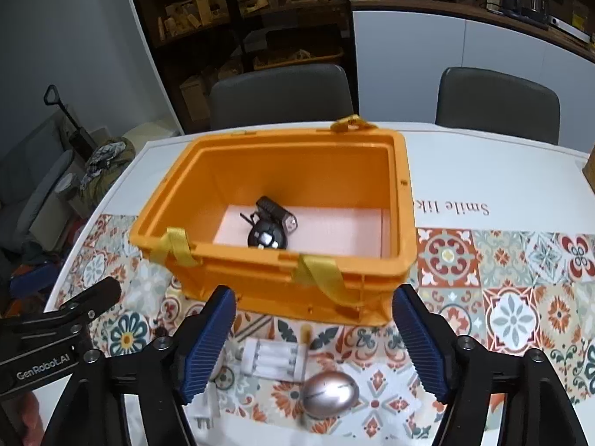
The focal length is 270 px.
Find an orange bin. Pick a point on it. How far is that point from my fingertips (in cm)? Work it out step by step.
Where the fingertips would meet: pixel (315, 294), depth ≈ 12.9 cm
Orange bin: pixel (354, 164), depth ≈ 33.8 cm
Ahead = object depth − fingertip depth = 33.8 − 12.9 = 20.9 cm
Right of the fingertips ≈ 5.1 cm
Down from the fingertips ≈ -10.8 cm
Straight-line distance = √(ahead² + right² + down²) = √(20.9² + 5.1² + (-10.8)²) = 24.1 cm
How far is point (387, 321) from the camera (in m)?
0.287
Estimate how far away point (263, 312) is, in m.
0.318
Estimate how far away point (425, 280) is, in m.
0.329
